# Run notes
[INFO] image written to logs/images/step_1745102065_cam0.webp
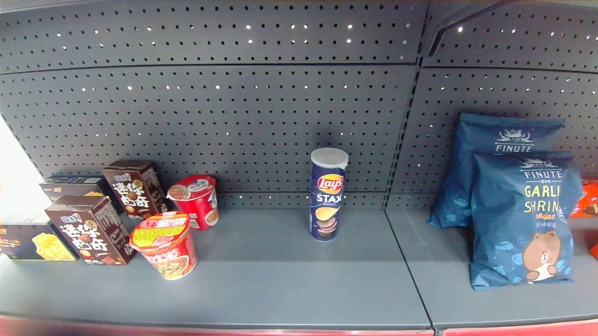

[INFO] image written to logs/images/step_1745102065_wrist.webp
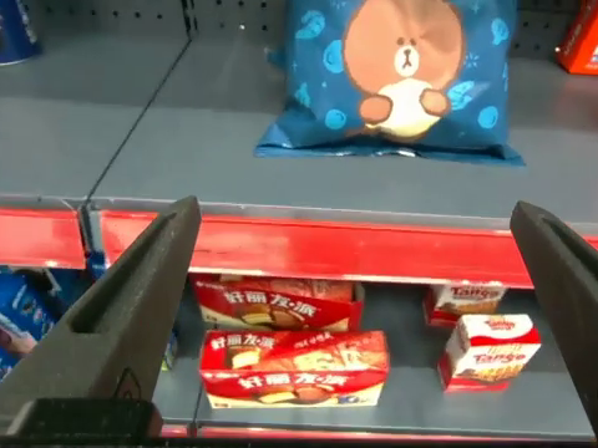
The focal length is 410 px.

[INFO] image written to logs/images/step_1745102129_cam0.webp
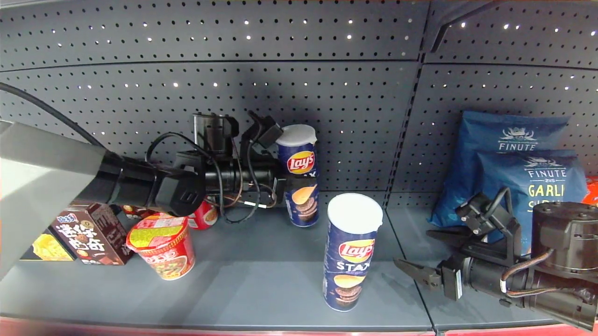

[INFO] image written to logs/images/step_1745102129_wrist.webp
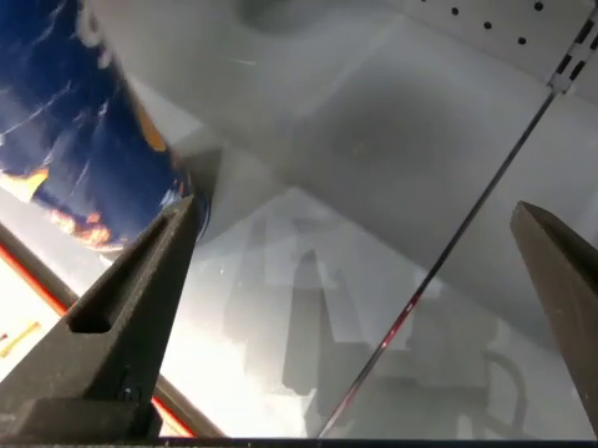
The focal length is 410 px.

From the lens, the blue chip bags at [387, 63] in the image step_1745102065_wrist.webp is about 31.1 cm away.
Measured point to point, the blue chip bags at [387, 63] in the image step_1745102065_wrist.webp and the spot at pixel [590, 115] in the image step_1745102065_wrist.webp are 25.0 cm apart.
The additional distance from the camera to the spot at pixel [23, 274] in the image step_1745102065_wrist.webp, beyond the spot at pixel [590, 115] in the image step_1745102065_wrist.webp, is 19.7 cm.
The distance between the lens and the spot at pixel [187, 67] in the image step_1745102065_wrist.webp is 42.9 cm.
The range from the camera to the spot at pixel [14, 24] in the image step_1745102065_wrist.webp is 40.7 cm.
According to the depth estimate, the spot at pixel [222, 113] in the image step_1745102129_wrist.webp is 29.7 cm from the camera.
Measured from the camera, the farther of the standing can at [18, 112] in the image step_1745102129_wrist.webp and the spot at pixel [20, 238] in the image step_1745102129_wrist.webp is the spot at pixel [20, 238] in the image step_1745102129_wrist.webp.
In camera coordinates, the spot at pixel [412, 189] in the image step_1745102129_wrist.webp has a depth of 25.8 cm.
